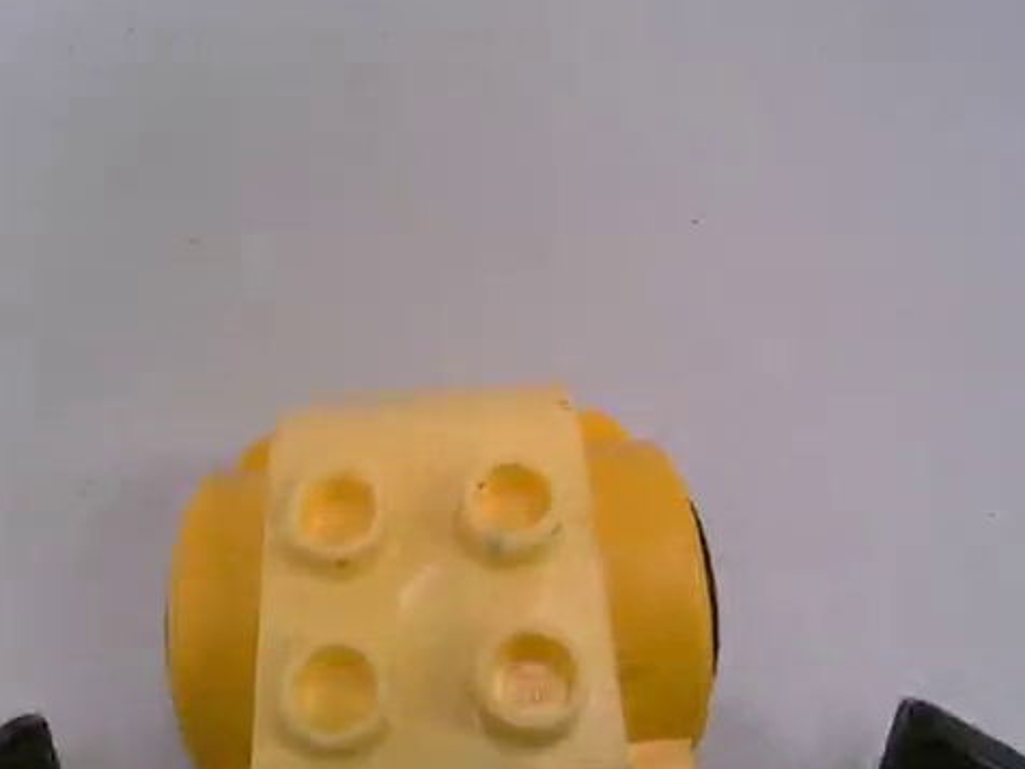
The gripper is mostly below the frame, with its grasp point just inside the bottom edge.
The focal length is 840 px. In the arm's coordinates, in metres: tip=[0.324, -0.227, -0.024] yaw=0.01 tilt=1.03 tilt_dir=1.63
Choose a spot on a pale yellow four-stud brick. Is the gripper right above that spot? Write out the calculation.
Pale yellow four-stud brick: pixel (431, 597)
Going straight down, the gripper lands at: (470, 754)
Offset right in the picture ≈ -0.001 m
Offset up in the picture ≈ 0.009 m
Picture right, in the arm's axes = (cos(yaw), sin(yaw)) = (cos(0.01), sin(0.01)) = (1.000, 0.010)
Picture up, in the arm's axes = (-sin(yaw), cos(yaw)) = (-0.010, 1.000)
Move = offset right · picture right + offset up · picture up = -0.001 · (1.000, 0.010) + 0.009 · (-0.010, 1.000) = (-0.001, 0.009) m
New position = tip + move = (0.324, -0.227) + (-0.001, 0.009) = (0.323, -0.218) m
Distance to move = √((-0.001)² + 0.009²) = 0.009 m
Lined up (within 0.02 m)? 0.009 < 0.02, so yes
